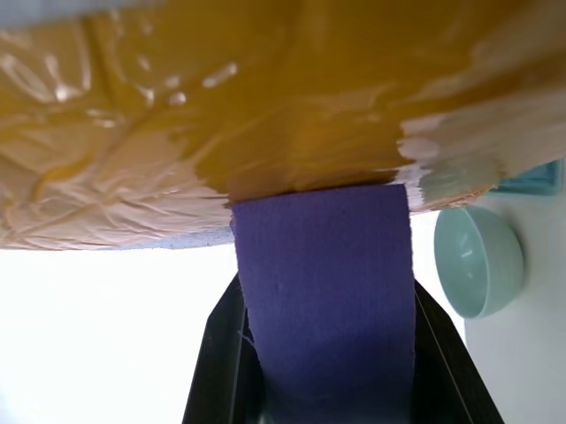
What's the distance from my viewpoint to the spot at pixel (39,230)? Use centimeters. Somewhere near 7.1 centimeters.
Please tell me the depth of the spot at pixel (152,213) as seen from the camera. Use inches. Somewhere near 2.6 inches.
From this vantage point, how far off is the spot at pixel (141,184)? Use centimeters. Somewhere near 5.0 centimeters.
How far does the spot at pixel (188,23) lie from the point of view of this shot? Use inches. I'd say 0.9 inches.
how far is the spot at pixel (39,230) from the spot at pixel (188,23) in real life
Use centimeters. That's roughly 6.8 centimeters.
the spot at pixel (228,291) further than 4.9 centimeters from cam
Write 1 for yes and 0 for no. 1
